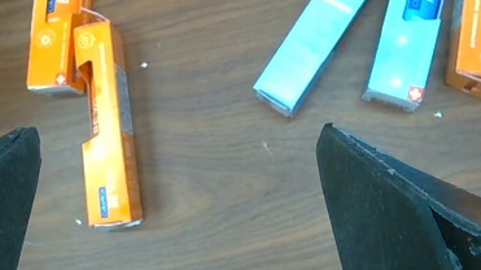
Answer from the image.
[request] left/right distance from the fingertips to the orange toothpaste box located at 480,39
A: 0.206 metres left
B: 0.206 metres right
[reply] B
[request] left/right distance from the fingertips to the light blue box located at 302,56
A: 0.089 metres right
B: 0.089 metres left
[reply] A
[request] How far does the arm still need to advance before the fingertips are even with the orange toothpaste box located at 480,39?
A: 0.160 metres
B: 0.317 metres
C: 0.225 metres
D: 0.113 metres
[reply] A
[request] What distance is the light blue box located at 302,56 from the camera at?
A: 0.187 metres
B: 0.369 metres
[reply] B
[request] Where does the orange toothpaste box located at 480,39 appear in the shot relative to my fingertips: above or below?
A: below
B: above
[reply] B
